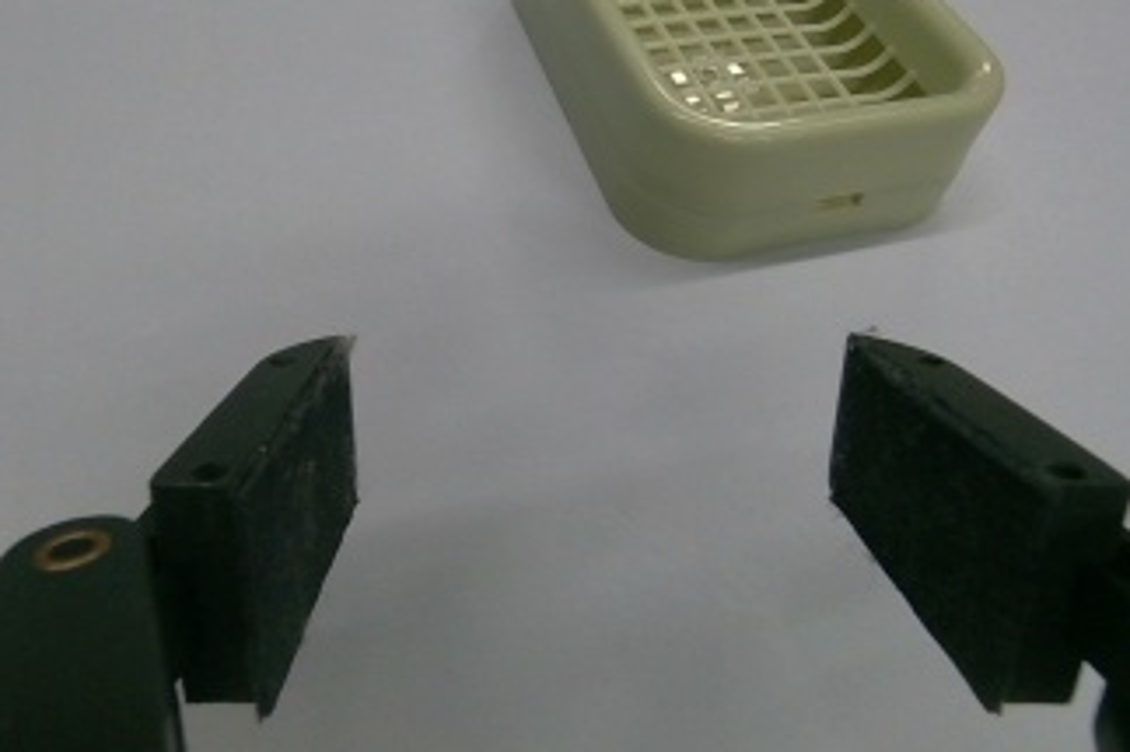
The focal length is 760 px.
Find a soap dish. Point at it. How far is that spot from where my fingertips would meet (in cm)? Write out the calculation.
Where the fingertips would meet: pixel (579, 393), depth ~ 11.4 cm
Soap dish: pixel (778, 85), depth ~ 18.2 cm
Forward = object depth - fingertip depth = 18.2 - 11.4 = 6.8 cm
Right of the fingertips ~ 5.4 cm
Down from the fingertips ~ -7.0 cm
Total distance = sqrt(forward**2 + right**2 + down**2) = sqrt(6.8**2 + 5.4**2 + (-7.0)**2) = 11.2 cm
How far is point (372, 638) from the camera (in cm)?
11.9
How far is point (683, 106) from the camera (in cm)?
15.0
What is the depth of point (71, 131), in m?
0.181
